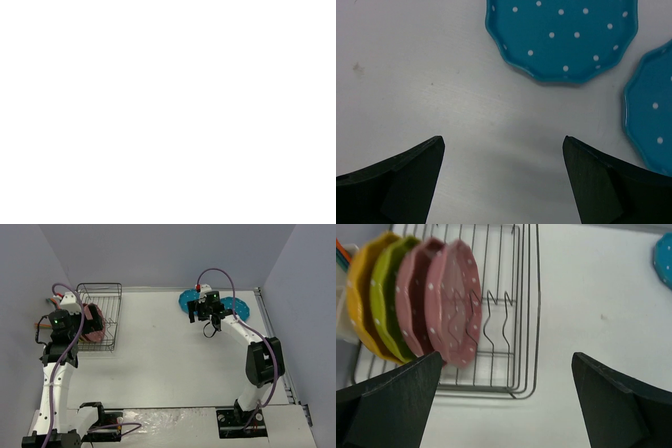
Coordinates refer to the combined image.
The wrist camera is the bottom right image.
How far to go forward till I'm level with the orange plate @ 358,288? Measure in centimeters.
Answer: 11
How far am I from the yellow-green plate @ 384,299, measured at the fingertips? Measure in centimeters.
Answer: 18
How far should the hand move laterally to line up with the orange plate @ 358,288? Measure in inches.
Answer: 7 left
